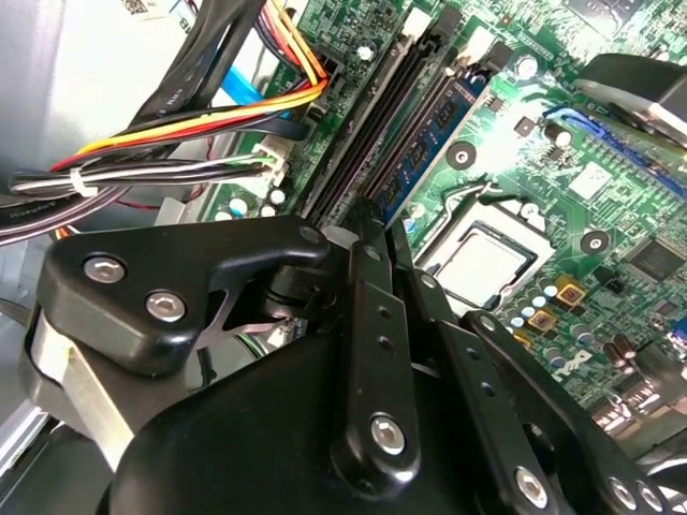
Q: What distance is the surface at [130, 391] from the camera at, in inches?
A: 2.7 inches
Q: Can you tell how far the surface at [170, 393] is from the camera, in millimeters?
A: 71 millimeters
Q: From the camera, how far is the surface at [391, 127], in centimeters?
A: 16.6 centimeters
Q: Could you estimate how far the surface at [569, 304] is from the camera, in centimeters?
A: 20.2 centimeters
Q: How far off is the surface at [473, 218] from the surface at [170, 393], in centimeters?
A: 14.5 centimeters
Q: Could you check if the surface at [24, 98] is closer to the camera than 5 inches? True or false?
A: false
